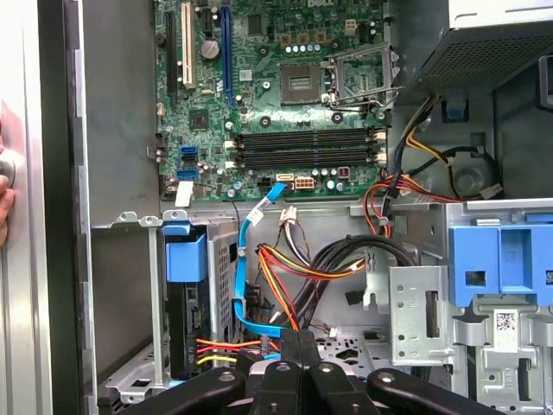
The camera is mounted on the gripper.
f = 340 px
Question: Estimate how far from the lens the point at [518, 134] is. (Unit: centimeters)
Answer: 30.7

Question: Estimate how far from the lens the point at [391, 38] is. (Unit: centimeters)
Answer: 34.3

Question: Estimate how far from the lens the point at [373, 42] is. (Unit: centimeters)
Answer: 34.6

Question: Estimate how far from the lens the point at [319, 86] is. (Unit: centimeters)
Answer: 35.2

